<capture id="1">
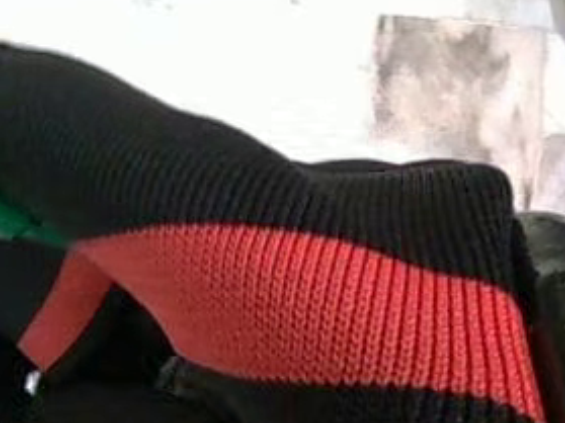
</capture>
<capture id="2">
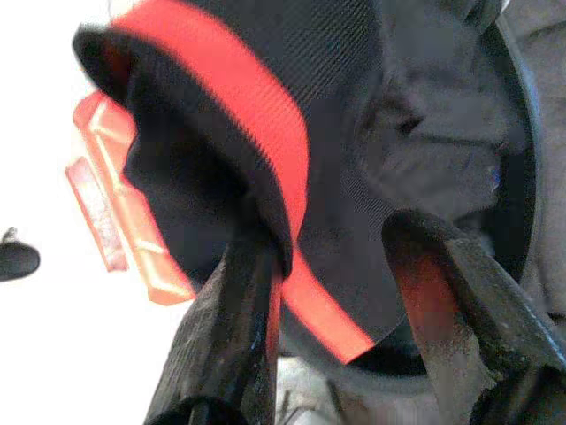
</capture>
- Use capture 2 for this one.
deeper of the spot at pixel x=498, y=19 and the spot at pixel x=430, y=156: the spot at pixel x=498, y=19
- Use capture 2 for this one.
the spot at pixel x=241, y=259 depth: 7.2 centimeters
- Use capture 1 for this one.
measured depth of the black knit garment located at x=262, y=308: 6.2 centimeters
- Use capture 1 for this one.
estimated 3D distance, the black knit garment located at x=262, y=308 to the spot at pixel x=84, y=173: 2.3 centimeters
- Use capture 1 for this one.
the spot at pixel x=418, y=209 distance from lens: 6.8 centimeters
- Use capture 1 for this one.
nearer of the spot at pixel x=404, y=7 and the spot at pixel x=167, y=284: the spot at pixel x=167, y=284
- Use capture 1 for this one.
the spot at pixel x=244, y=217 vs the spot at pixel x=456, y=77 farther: the spot at pixel x=456, y=77
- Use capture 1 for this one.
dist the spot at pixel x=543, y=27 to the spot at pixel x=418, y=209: 127.8 centimeters
